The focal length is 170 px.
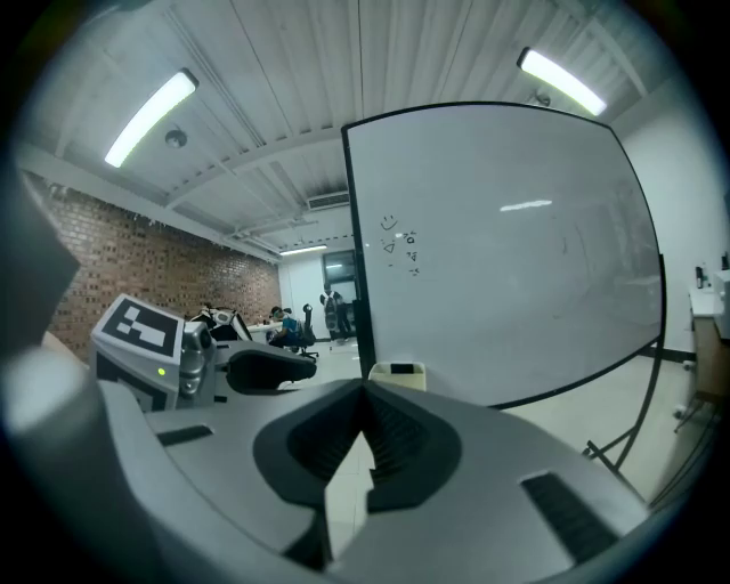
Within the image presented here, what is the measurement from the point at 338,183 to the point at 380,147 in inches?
89.33

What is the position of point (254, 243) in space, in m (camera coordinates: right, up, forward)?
(-2.336, 0.978, 3.262)

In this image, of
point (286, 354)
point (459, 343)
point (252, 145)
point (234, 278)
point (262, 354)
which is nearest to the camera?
point (262, 354)

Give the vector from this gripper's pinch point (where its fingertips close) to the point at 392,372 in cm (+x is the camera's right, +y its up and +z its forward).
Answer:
(7.5, -14.3, 27.4)

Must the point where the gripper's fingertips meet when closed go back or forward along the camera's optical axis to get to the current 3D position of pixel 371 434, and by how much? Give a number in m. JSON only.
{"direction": "back", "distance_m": 0.018}

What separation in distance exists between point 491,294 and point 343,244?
3.606m

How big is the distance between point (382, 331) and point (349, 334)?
3389 mm

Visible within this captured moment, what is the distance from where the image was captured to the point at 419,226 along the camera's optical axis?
383 mm

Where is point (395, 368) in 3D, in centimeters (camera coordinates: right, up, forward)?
(7.3, -18.9, 38.2)

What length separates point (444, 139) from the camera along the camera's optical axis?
360 mm

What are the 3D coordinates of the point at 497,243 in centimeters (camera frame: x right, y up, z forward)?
(30.6, 10.5, 33.0)

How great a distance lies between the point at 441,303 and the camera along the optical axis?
14.45 inches

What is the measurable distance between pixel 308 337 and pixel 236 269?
195.9 cm

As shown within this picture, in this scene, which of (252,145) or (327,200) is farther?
(327,200)

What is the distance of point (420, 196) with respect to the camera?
381mm

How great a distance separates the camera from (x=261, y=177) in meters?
1.820

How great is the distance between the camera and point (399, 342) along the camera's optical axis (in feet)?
1.287

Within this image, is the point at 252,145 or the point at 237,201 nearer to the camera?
the point at 252,145

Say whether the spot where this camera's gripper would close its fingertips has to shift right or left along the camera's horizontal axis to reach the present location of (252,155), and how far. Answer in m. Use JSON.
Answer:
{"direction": "left", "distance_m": 1.190}

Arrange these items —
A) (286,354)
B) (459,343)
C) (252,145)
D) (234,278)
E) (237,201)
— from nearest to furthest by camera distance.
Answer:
1. (286,354)
2. (459,343)
3. (252,145)
4. (237,201)
5. (234,278)

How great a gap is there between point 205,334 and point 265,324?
3955 millimetres

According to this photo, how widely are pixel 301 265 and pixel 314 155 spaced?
250.1cm

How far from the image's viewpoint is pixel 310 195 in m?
2.494

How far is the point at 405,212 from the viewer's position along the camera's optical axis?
39.2cm

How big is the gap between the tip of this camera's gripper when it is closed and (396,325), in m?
0.303

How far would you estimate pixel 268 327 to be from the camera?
308.1 centimetres

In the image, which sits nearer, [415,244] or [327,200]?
[415,244]
